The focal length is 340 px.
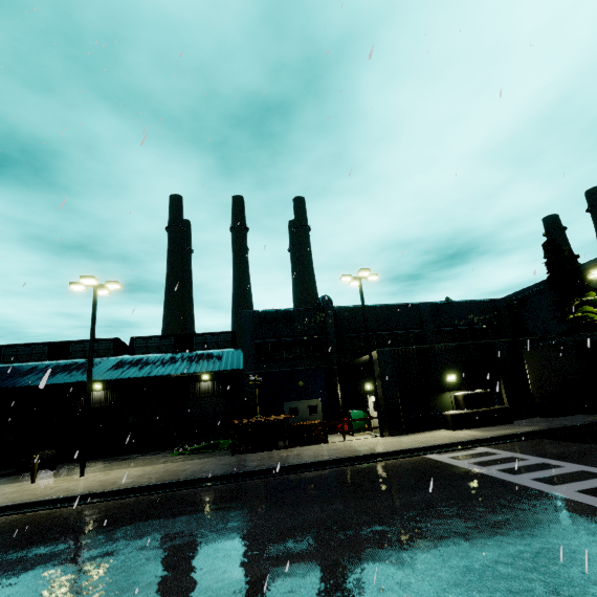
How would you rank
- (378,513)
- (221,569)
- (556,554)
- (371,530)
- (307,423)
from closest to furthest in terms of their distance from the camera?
1. (556,554)
2. (221,569)
3. (371,530)
4. (378,513)
5. (307,423)

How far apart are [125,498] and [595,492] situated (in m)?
14.3

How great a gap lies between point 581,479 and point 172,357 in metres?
30.5

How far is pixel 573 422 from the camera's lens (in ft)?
54.9

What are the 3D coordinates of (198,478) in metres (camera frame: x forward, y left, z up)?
(12.95, 3.85, -7.04)

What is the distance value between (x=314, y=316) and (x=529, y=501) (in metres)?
21.8

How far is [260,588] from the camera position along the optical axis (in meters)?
5.25

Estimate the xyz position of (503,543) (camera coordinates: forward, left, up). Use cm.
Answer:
(574, -368, -442)

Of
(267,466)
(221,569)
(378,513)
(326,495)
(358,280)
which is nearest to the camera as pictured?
(221,569)

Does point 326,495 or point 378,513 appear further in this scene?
point 326,495

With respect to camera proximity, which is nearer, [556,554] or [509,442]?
[556,554]

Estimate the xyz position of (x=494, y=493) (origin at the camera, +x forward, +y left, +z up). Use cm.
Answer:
(830, -507, -508)

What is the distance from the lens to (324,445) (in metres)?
18.0

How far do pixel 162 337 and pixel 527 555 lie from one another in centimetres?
3619

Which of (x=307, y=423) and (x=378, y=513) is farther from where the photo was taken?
(x=307, y=423)

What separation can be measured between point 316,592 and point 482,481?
22.6 feet

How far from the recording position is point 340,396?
25770 millimetres

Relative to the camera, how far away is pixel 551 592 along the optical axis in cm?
428

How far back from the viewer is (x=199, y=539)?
7515 millimetres

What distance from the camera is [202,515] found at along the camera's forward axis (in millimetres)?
9208

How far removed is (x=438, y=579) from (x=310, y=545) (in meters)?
2.62

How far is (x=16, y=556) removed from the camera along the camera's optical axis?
7783mm

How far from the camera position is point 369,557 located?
5.79 metres
